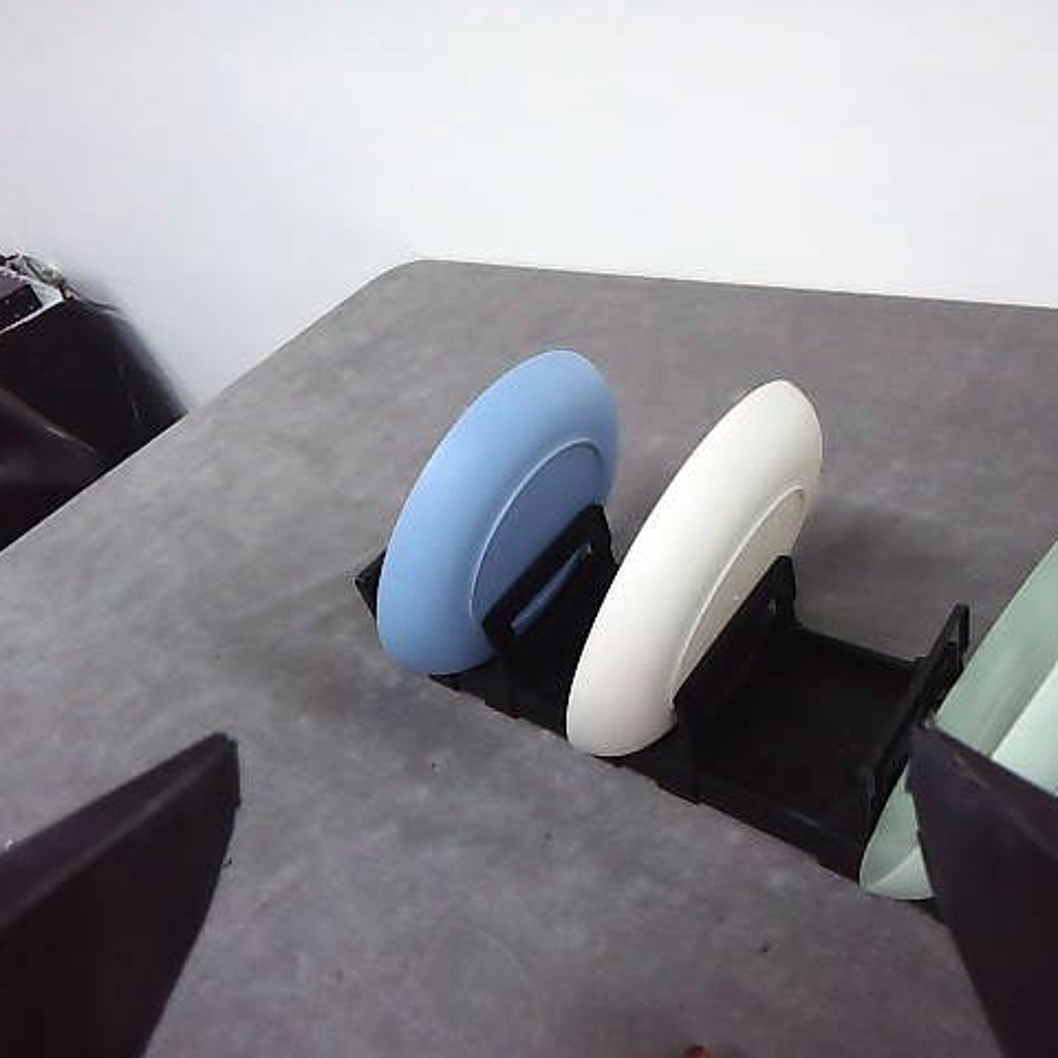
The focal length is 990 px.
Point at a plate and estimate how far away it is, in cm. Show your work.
Pixel: (728, 516)
Edge pixels: (576, 745), (808, 400)
Size in the image = √((808 − 576)² + (745 − 400)²) = 416 px
Actual size ≈ 18.7 cm
Depth = focal length × actual size / size in the image = 990 × 18.7 / 416 = 44.5 cm
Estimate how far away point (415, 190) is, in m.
1.075
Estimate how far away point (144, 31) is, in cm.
116.9
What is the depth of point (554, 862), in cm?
50.0
